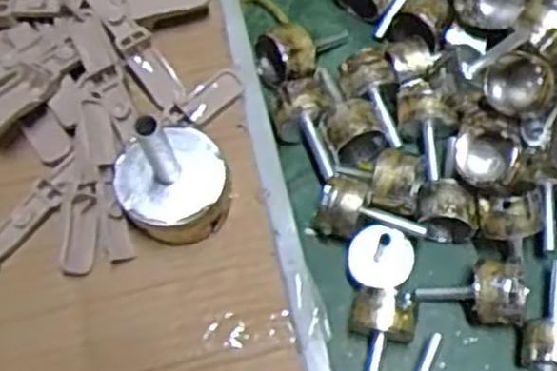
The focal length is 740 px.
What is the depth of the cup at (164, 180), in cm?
41.2
